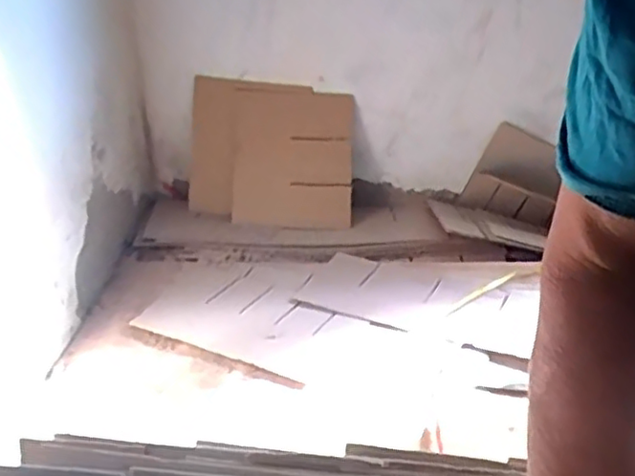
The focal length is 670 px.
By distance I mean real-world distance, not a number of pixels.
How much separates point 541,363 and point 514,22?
0.869m

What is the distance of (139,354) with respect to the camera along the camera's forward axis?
2.730 feet

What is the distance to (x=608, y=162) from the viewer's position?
285 mm

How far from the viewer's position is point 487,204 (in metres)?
1.190

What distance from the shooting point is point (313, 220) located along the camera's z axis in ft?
3.652

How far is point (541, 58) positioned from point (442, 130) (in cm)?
19.7

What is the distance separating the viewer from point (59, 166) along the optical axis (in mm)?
841

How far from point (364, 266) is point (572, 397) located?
68.7cm

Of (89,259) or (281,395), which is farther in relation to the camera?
(89,259)

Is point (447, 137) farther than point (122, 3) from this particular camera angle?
Yes

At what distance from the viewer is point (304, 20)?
3.614 ft

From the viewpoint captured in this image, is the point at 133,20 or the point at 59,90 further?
the point at 133,20

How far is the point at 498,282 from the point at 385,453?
1.640 feet

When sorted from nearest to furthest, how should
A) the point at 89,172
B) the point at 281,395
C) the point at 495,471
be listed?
the point at 495,471 → the point at 281,395 → the point at 89,172

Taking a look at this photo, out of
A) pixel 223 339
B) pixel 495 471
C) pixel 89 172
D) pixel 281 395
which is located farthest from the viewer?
pixel 89 172

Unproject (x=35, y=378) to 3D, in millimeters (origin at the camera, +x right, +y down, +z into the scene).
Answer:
(-332, 166, 790)

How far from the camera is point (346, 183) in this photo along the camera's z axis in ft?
3.678

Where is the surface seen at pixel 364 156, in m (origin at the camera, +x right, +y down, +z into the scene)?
(0.082, -0.141, 1.155)

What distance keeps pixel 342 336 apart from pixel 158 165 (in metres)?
0.513

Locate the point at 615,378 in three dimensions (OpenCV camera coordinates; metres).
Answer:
(0.138, 0.065, 0.310)

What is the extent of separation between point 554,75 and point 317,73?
395 millimetres

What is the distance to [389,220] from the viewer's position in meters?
1.150

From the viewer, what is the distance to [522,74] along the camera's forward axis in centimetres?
110.3
